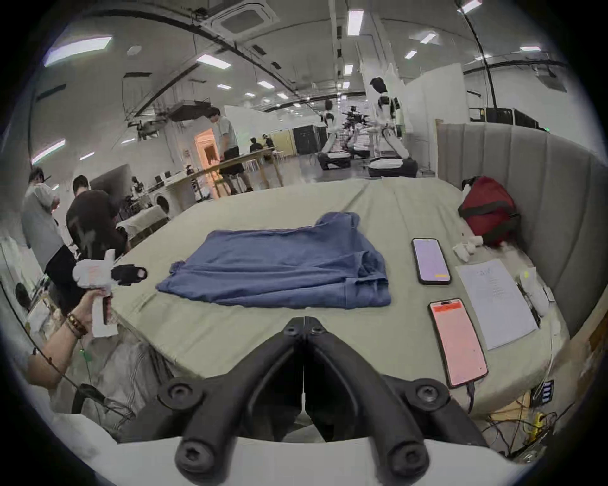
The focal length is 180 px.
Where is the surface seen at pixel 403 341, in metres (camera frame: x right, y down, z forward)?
(0.161, 0.158, 0.234)

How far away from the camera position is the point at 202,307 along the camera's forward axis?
1.215 feet

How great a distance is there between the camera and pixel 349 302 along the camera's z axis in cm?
31.6

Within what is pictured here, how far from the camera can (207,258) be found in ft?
1.81

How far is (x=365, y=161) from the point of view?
4.00m

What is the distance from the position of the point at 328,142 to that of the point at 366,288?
3880 millimetres

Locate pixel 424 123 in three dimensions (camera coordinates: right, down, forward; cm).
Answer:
(206.9, -206.4, 218.1)

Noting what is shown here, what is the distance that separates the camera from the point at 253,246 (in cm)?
56.4

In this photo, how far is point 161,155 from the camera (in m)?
5.42

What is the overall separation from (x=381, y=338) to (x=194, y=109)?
8.10 meters

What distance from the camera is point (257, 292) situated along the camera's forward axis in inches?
15.06

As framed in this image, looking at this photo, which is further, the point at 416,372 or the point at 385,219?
the point at 385,219

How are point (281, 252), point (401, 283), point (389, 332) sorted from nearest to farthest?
point (389, 332) → point (401, 283) → point (281, 252)

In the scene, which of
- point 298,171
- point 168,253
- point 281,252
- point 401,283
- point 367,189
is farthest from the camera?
point 298,171

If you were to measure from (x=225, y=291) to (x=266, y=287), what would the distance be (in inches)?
3.95

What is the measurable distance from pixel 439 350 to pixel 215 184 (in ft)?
12.38

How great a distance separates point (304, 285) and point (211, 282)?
10.28 inches

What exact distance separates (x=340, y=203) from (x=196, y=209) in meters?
1.19

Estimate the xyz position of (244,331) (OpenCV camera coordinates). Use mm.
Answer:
(-113, 168, 306)

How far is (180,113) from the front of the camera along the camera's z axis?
445.3 centimetres

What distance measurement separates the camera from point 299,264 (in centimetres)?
44.0

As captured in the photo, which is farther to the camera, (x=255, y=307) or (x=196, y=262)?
(x=196, y=262)

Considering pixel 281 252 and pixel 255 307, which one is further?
pixel 281 252
